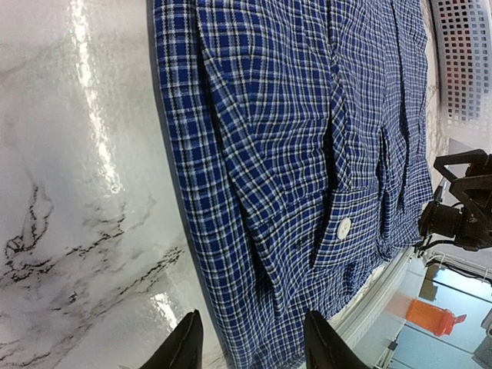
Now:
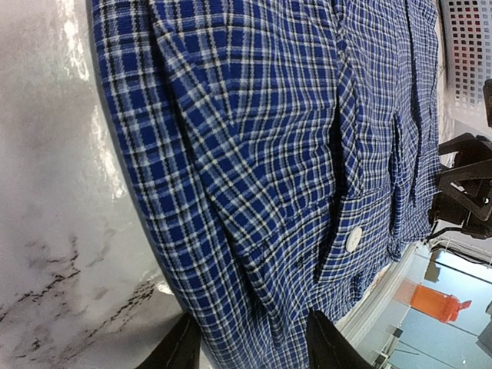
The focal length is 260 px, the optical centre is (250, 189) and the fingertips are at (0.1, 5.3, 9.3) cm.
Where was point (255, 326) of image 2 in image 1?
[258, 300]
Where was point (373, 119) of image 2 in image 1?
[361, 130]
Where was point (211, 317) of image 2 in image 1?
[223, 279]
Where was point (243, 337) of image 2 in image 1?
[247, 307]
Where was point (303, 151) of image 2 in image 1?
[302, 152]
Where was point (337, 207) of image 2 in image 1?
[329, 199]
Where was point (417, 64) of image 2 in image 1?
[405, 84]
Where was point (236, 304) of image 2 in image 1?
[244, 273]
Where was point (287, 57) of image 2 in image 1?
[292, 78]
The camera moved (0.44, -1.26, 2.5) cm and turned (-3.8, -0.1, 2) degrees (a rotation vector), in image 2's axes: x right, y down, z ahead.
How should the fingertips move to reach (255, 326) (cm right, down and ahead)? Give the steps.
In image 1: (258, 300)
Lens distortion: too large to triangulate
Depth by eye ~ 10.5 cm
Right of the camera ~ 0.2 cm
Down from the camera ~ 6.1 cm
From the fingertips = (right, down, depth) - fingertips = (0.2, 6.1, 10.5) - (0.1, 5.3, 9.3) = (0.1, 0.8, 1.2) cm
Would closing now pinch that exact spot? maybe
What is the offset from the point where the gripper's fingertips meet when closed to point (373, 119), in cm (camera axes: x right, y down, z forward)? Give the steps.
In image 1: (361, 130)
Lens distortion: too large to triangulate
Depth by eye ~ 11.8 cm
Right of the camera ~ 6.2 cm
Down from the camera ~ -3.5 cm
From the fingertips = (right, down, depth) - fingertips = (6.2, -3.5, 11.8) - (0.1, 5.3, 9.3) = (6.1, -8.8, 2.5) cm
Would closing now pinch that exact spot? no
